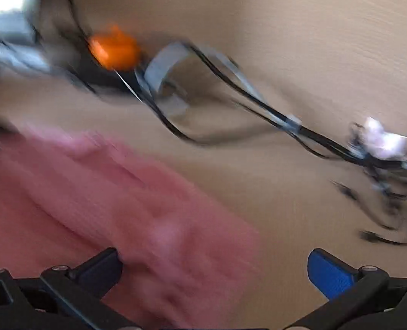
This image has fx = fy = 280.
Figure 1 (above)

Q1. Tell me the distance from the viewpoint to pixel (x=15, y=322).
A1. 5.0 cm

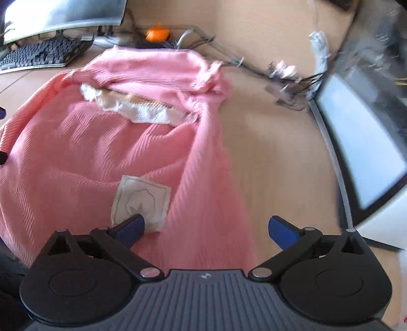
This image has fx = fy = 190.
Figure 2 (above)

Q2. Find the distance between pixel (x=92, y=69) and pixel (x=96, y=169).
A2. 20.3 cm

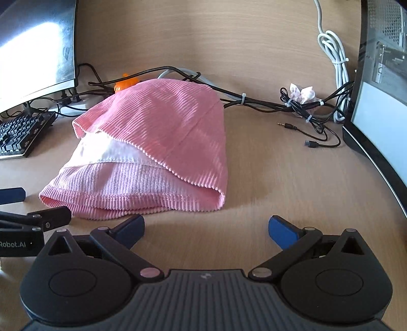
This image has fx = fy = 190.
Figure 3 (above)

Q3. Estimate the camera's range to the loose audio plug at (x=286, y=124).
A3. 29.4 cm

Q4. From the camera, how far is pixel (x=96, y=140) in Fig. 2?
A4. 18.7 cm

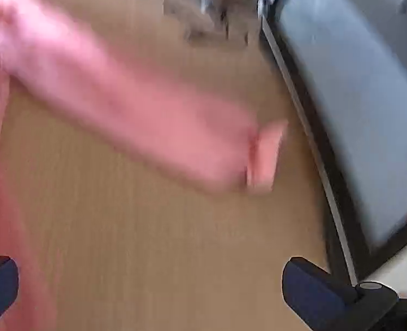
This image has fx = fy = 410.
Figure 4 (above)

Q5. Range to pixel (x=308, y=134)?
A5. 35.7 cm

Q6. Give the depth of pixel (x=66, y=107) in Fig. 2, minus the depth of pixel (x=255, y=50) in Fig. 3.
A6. -9.6 cm

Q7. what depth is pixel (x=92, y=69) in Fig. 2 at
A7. 24.2 cm

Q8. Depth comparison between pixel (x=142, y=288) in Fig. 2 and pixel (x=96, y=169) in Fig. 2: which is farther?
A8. Pixel (x=96, y=169) in Fig. 2

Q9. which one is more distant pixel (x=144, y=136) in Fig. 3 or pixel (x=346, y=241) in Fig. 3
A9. Pixel (x=144, y=136) in Fig. 3

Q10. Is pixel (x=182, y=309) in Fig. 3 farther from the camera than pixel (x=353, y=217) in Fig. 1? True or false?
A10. False

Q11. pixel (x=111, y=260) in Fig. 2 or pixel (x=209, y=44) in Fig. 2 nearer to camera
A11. Pixel (x=111, y=260) in Fig. 2

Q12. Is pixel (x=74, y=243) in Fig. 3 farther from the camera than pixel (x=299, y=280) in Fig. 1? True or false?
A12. False

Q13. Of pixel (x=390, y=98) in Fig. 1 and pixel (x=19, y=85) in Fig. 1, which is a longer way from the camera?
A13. Pixel (x=19, y=85) in Fig. 1

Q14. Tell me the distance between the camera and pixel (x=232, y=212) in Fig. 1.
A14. 23.5 cm

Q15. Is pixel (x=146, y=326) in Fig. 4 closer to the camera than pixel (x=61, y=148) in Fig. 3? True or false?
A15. True

